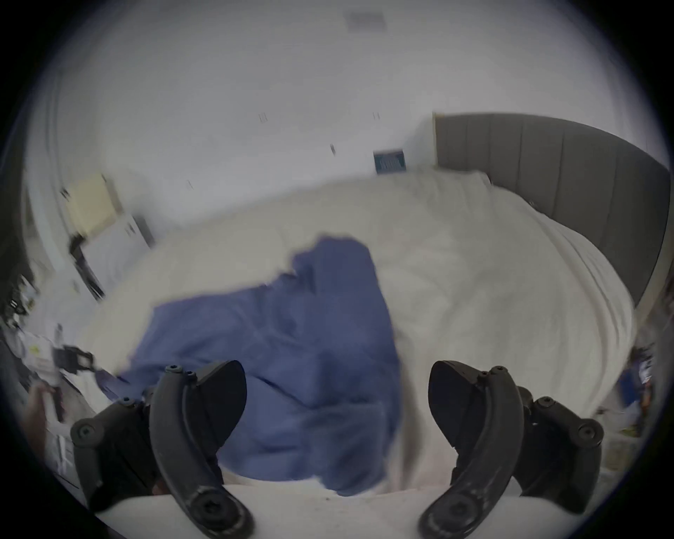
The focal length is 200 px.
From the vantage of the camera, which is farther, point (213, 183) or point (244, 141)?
point (213, 183)

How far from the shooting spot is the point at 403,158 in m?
1.001

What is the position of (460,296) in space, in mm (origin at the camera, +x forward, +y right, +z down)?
(268, 189, 41)

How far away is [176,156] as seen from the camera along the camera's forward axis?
888mm

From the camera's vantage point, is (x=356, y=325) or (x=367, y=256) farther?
(x=367, y=256)

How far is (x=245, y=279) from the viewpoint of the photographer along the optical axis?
0.420m

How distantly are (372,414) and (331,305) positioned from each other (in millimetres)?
166

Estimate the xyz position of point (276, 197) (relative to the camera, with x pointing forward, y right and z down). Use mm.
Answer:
(1001, -324, -391)

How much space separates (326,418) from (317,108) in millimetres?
1224

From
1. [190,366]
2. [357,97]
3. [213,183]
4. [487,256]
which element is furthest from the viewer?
[213,183]

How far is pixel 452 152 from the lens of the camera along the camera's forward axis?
2.342 ft

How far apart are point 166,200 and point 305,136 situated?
1.112 meters

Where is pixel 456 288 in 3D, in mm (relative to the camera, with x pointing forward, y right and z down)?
(281, 191, 30)

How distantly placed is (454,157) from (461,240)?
636mm

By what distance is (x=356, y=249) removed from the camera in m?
0.387

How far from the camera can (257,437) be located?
16.1 centimetres

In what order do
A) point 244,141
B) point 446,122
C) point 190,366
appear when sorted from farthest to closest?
1. point 244,141
2. point 446,122
3. point 190,366

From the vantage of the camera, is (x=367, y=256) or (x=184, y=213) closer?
(x=367, y=256)

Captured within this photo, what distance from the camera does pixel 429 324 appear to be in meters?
0.248

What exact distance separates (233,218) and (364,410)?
0.943m

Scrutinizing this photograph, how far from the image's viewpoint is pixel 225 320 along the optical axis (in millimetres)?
327

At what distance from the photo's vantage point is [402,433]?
15.1 centimetres

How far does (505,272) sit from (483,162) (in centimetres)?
52.2
